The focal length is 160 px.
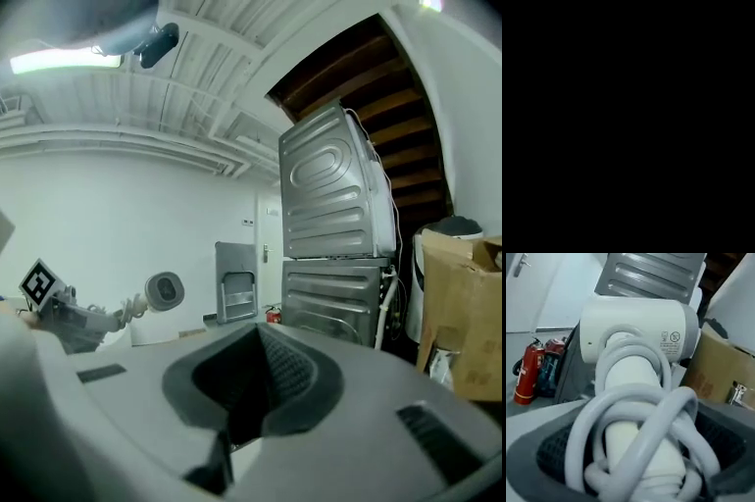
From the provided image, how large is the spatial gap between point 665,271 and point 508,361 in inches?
67.73

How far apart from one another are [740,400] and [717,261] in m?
1.947

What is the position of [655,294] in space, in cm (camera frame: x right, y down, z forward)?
(12.1, -39.3, 71.2)

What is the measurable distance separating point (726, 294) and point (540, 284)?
293.5cm

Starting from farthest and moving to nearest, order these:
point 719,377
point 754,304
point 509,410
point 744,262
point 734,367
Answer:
point 744,262 → point 754,304 → point 509,410 → point 719,377 → point 734,367

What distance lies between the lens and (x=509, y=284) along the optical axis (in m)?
1.634

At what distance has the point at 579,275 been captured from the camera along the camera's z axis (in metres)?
3.193

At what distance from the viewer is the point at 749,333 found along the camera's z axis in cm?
130.4

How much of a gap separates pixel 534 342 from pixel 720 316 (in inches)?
84.86

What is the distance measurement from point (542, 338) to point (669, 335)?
293.9 centimetres

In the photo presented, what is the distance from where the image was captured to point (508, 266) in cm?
128.2

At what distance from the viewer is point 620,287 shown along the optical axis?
70.4cm

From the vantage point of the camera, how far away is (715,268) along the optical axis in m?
1.585

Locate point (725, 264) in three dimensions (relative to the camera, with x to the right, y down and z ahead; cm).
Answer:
(123.3, -136.4, 153.7)

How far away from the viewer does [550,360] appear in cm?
131.4

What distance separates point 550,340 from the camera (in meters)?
1.326

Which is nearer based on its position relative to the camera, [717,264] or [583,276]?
[717,264]

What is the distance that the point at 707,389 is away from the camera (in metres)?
0.756

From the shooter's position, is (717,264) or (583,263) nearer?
(717,264)

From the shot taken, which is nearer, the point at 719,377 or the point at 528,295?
the point at 719,377

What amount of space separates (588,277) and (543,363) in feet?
11.732

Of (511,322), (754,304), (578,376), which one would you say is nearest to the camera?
(578,376)

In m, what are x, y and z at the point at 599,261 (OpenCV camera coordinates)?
(-0.915, -3.107, 3.678)
